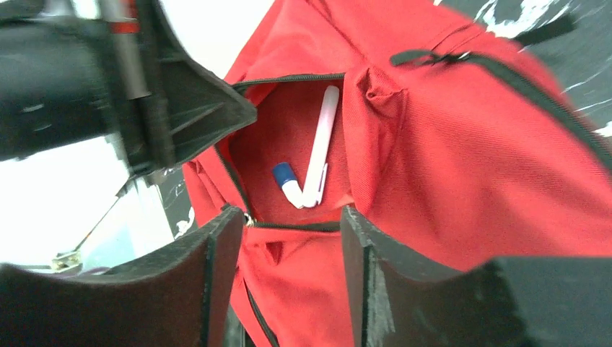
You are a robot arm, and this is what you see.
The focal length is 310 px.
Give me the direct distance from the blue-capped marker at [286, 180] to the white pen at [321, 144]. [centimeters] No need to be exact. 5 centimeters
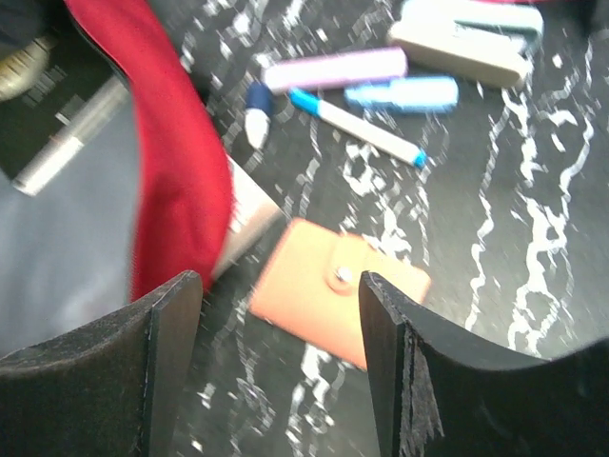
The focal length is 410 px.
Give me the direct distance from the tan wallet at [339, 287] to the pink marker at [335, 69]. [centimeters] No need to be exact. 18 centimeters
